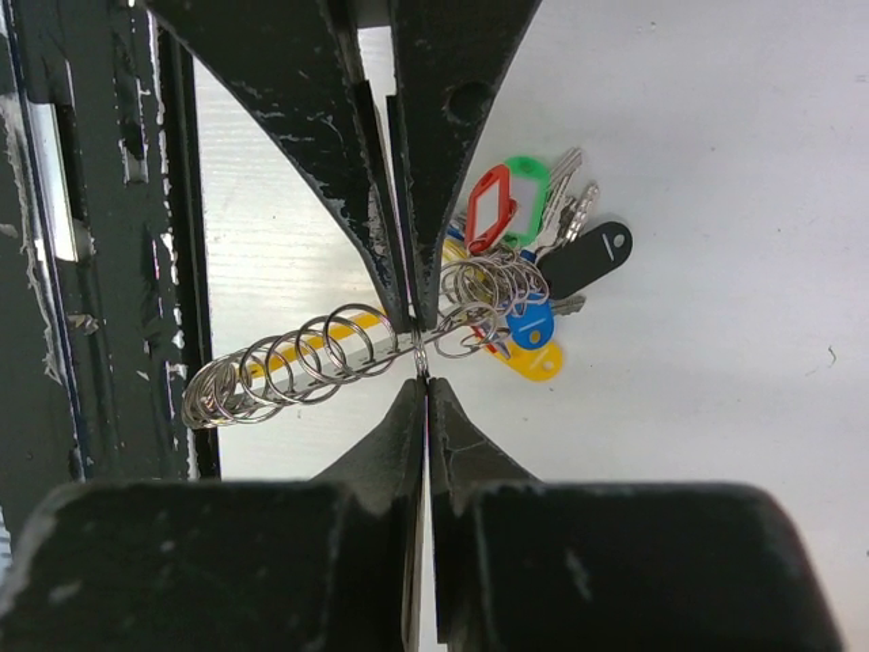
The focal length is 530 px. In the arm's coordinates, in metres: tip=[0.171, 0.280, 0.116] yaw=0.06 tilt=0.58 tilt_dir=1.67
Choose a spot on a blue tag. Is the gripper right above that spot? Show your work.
Blue tag: at (532, 322)
Going straight down, the gripper lands at: (434, 295)
Error right in the image ≈ 0.045 m
Error up in the image ≈ -0.010 m
Image right, in the arm's axes = (cos(yaw), sin(yaw)) = (cos(0.06), sin(0.06)) = (0.998, 0.060)
Image up, in the arm's axes = (-sin(yaw), cos(yaw)) = (-0.060, 0.998)
Move = error right × image right + error up × image up = 0.045 × (0.998, 0.060) + (-0.010) × (-0.060, 0.998) = (0.046, -0.007) m
Target = tip + move = (0.171, 0.280) + (0.046, -0.007) = (0.217, 0.273) m
Distance to move = √(0.046² + (-0.007)²) = 0.047 m
Lined up (within 0.02 m)? 0.047 ≥ 0.02, so no
